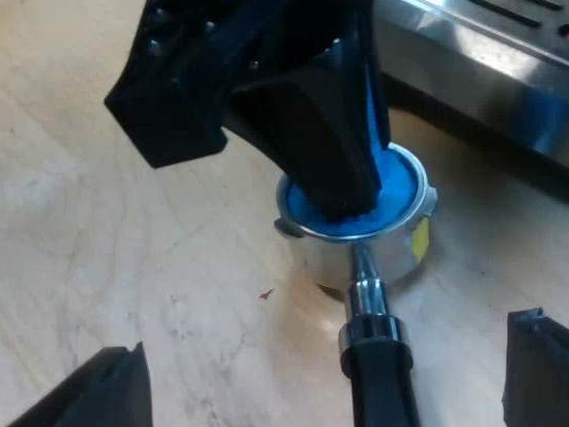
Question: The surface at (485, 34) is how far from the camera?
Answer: 10.6 inches

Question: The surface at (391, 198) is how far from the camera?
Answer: 9.3 inches

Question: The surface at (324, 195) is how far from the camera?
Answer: 8.5 inches

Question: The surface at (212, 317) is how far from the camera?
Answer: 10.5 inches

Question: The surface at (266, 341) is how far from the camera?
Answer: 10.0 inches

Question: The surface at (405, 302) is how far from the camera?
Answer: 10.1 inches

